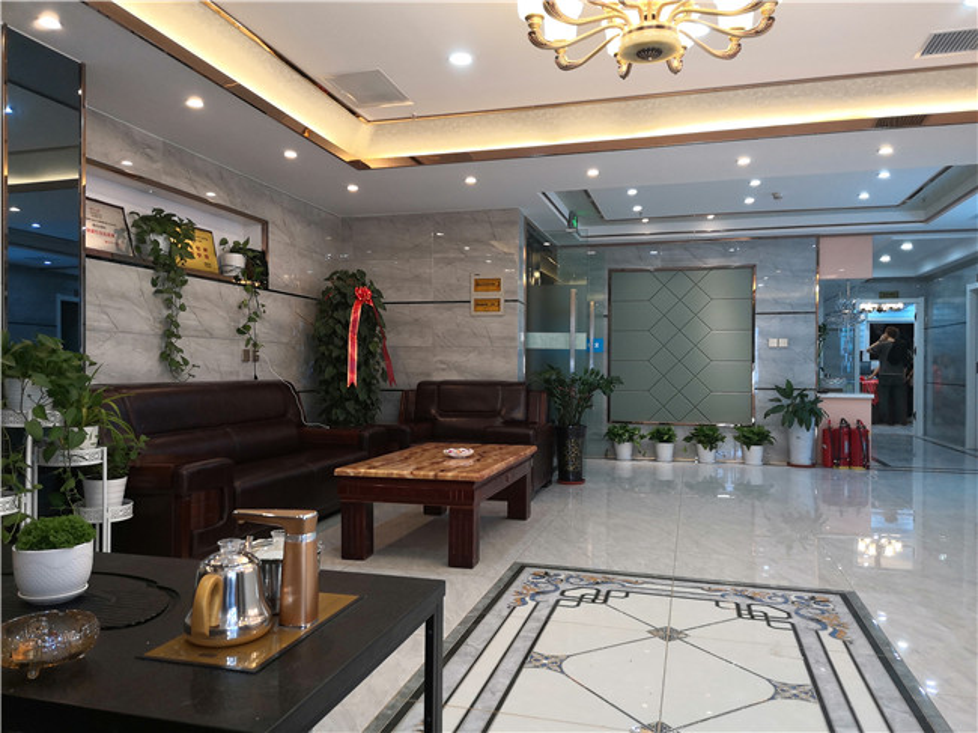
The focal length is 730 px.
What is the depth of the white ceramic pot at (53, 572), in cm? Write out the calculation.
Edges: (12, 570), (92, 570)
True size ≈ 15.0 cm
Apparent size = 92 - 12 = 80 px
Depth = focal length * true size / apparent size = 730 * 15.0 / 80 = 136.9 cm
